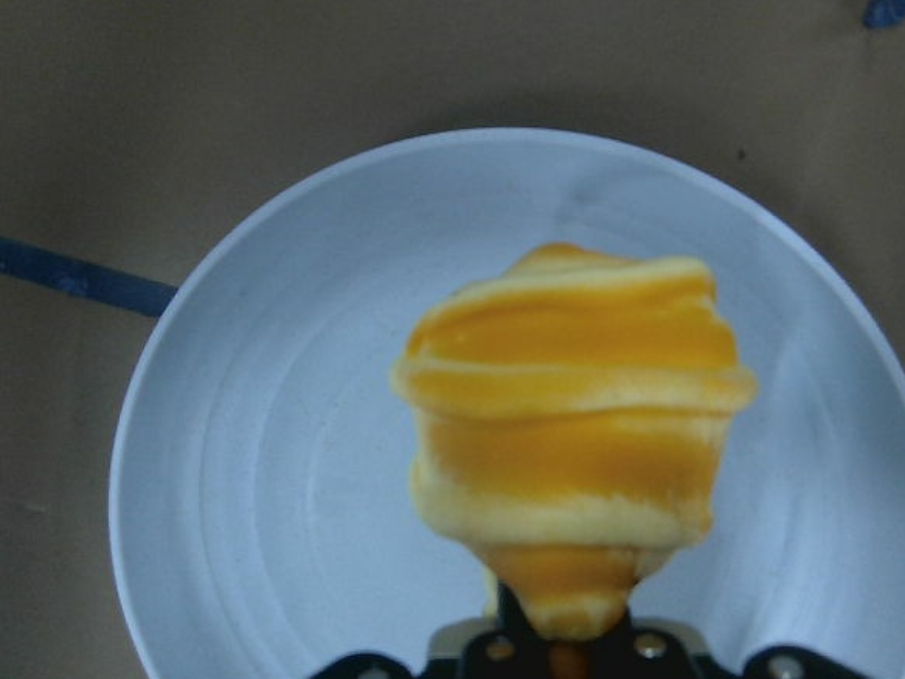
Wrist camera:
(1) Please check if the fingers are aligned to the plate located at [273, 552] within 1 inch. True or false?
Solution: False.
